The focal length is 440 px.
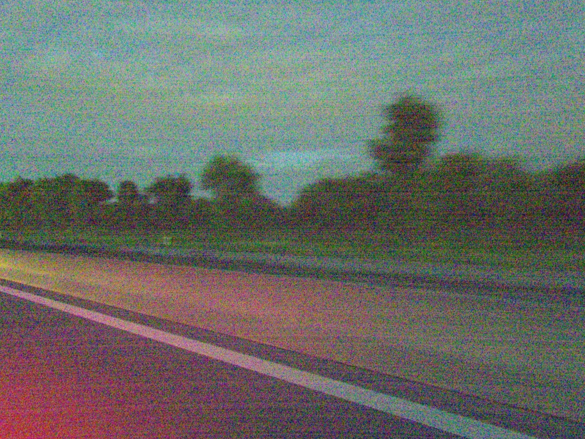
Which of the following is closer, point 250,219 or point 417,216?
point 417,216

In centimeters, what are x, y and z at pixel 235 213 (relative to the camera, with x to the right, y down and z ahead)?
(-537, -52, 4110)

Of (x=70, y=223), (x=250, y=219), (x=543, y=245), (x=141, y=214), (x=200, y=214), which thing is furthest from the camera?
(x=70, y=223)

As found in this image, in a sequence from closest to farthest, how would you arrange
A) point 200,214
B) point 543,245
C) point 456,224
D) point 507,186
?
point 543,245, point 507,186, point 456,224, point 200,214

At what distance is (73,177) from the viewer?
69.8 m

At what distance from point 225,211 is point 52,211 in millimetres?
41765

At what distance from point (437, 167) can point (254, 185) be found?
766 inches

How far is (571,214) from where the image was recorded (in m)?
25.5

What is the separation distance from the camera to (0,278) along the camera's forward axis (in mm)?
11707

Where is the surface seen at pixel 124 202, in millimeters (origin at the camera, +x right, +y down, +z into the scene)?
(-21058, -2108, 54675)

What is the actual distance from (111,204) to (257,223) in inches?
1162

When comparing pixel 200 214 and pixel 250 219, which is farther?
pixel 200 214

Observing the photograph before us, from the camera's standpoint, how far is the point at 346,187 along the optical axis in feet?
112

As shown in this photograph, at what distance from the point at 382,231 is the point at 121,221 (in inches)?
1464

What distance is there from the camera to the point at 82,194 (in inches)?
2482

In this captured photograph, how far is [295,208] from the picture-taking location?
37.9 m

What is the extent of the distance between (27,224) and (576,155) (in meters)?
83.0

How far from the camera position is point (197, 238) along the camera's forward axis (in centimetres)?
4364

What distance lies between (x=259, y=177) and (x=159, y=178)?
44.6 feet

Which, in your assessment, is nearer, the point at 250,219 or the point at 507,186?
the point at 507,186

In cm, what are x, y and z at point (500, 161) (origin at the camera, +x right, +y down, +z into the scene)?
(1229, -335, 2636)

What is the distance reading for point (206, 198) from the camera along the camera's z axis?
46121 mm

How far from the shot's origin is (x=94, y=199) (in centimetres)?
6352
